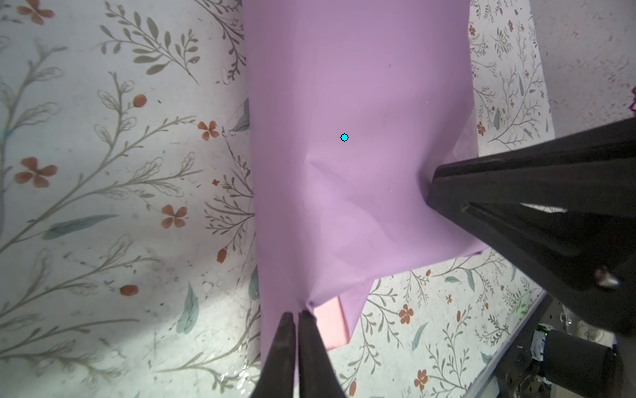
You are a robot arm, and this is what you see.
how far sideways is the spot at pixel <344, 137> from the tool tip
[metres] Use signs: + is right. 0.020
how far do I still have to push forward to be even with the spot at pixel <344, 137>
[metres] 0.034
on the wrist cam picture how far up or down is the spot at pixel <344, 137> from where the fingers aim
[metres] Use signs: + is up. 0.066
